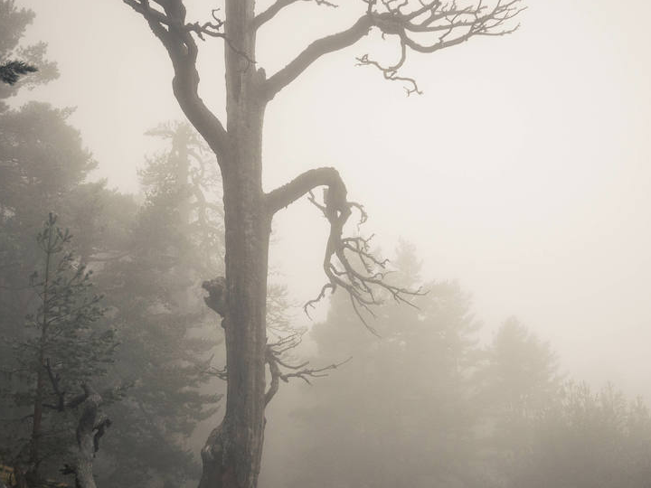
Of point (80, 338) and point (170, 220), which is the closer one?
point (80, 338)

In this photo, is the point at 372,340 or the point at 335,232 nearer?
the point at 335,232

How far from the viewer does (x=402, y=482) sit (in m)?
32.1

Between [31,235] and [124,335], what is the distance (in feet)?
21.2

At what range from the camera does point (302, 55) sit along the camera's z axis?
14.9 metres

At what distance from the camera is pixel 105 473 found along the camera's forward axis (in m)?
25.9

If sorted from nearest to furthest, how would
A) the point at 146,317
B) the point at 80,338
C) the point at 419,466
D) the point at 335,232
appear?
the point at 80,338
the point at 335,232
the point at 146,317
the point at 419,466

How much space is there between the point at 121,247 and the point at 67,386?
17590 millimetres

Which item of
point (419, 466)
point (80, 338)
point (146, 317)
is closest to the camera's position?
point (80, 338)

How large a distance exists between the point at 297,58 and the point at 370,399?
22534 millimetres

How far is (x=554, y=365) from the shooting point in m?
37.7

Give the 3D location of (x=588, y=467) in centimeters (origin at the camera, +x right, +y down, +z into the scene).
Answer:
(1353, 1150, 2661)

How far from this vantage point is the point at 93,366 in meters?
11.9

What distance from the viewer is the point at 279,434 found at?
45.7 metres

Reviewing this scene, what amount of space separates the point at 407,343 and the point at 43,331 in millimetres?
25239

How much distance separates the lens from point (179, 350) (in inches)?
1033

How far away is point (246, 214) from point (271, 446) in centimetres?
3603

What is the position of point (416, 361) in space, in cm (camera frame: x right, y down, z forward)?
(560, 724, 3313)

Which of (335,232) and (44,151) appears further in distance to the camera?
(44,151)

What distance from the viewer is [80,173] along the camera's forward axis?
28.4 meters

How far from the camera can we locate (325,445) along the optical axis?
34.9 metres

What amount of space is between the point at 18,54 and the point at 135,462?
1918 cm

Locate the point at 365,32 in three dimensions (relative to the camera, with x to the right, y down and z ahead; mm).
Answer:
(1063, -5111, 14462)
